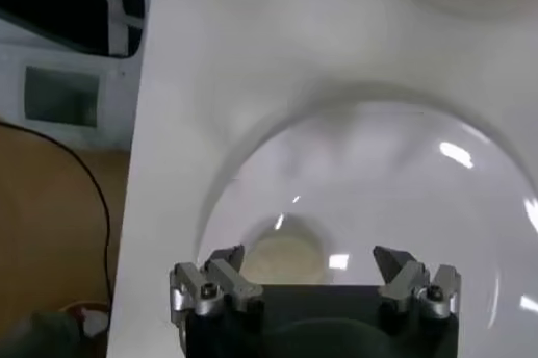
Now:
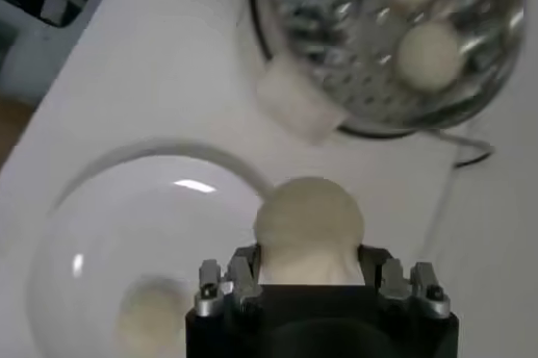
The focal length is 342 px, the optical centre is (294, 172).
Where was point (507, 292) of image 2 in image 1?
out of view
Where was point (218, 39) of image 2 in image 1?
out of view
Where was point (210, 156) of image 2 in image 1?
[370, 103]
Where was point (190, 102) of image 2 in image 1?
[317, 36]
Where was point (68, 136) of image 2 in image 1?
[182, 141]
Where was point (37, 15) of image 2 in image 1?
[107, 53]
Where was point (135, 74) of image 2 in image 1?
[233, 26]
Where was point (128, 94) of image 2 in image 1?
[234, 56]
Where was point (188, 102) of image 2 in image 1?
[314, 37]
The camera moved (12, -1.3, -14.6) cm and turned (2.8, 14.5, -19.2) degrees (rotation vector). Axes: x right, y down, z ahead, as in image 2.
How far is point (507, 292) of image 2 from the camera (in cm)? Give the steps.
Match in image 1: out of view, so can't triangulate
Estimated depth: about 62.4 cm
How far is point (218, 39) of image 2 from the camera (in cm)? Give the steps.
Match in image 1: out of view, so can't triangulate
Estimated depth: about 47.3 cm
